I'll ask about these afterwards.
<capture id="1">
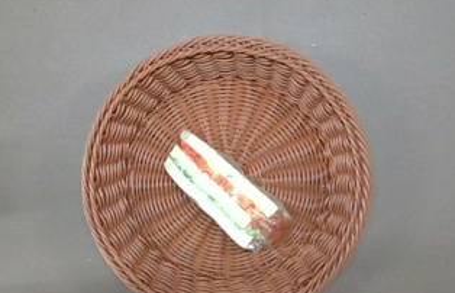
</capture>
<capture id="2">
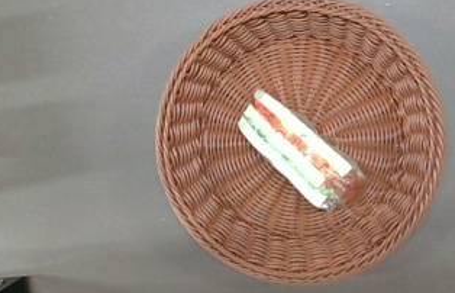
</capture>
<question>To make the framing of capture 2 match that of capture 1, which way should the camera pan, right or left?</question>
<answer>right</answer>
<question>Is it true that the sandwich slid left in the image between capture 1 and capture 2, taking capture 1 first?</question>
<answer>no</answer>
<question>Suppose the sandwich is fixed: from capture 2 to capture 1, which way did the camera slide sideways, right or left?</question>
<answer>right</answer>
